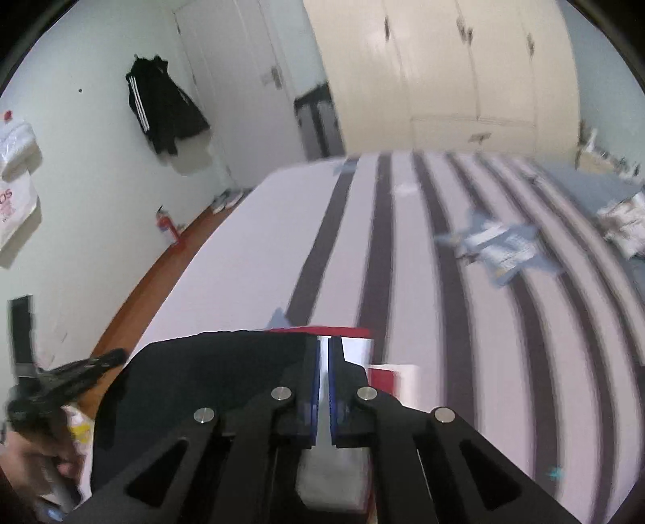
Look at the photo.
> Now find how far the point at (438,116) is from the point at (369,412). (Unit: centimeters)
149.1 centimeters.
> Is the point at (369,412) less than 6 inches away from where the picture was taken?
Yes.
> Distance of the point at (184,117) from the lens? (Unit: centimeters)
146.5 centimeters.
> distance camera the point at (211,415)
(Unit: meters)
0.064 meters.
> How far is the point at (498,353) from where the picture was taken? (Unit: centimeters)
22.5 centimeters.
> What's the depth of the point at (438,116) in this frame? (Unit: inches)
41.6 inches.
